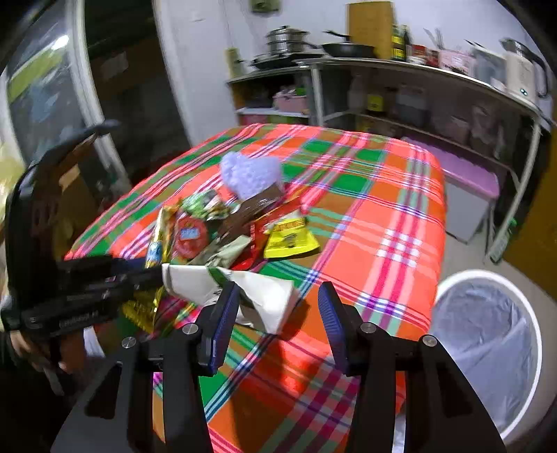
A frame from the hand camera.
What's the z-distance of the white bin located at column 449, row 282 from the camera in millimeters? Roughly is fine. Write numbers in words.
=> One hundred ninety-six millimetres
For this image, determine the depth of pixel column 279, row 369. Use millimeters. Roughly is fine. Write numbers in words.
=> One hundred thirty-five millimetres
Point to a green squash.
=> Not in frame
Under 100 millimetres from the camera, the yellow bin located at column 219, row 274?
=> Not in view
